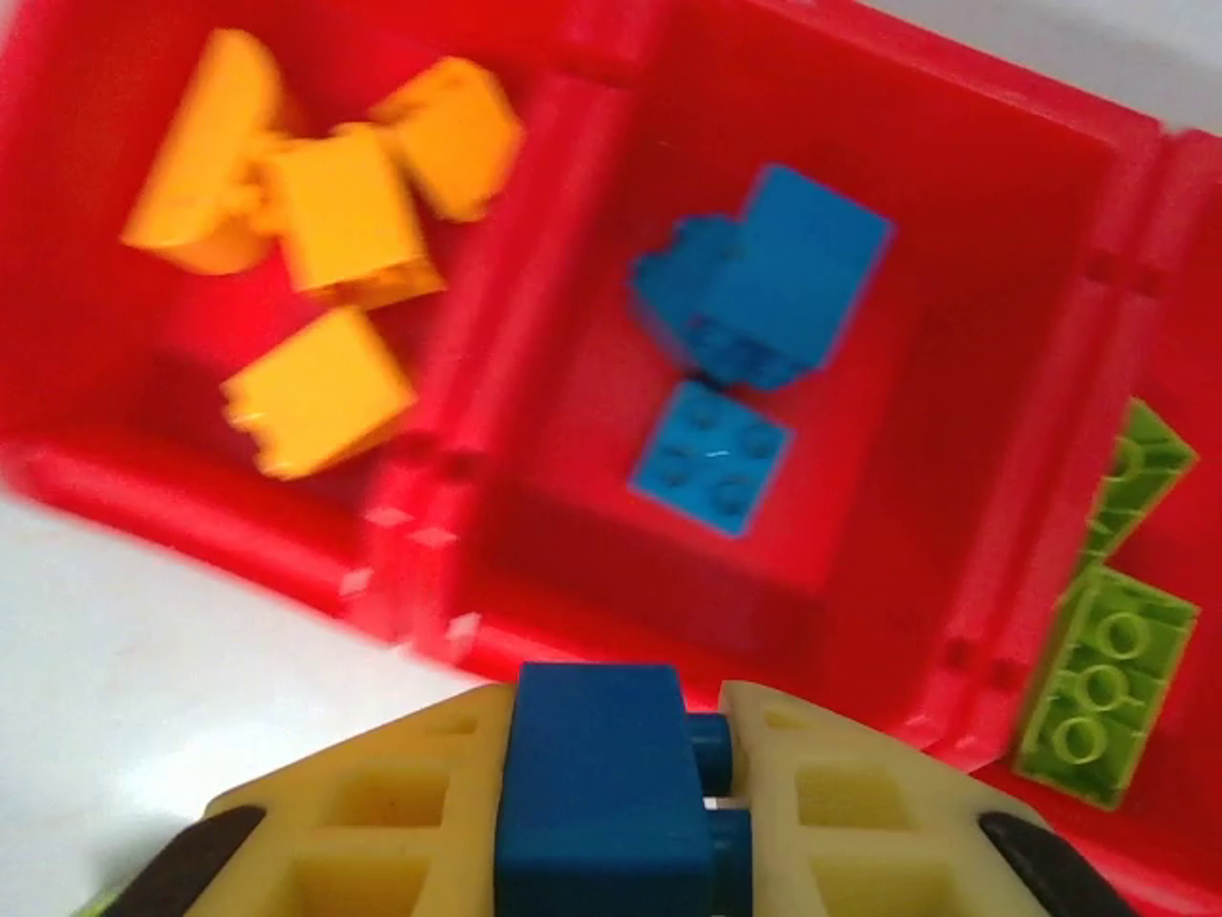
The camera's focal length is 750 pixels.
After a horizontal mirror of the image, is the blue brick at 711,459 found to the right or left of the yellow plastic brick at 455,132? left
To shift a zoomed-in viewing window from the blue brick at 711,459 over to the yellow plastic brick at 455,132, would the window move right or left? left
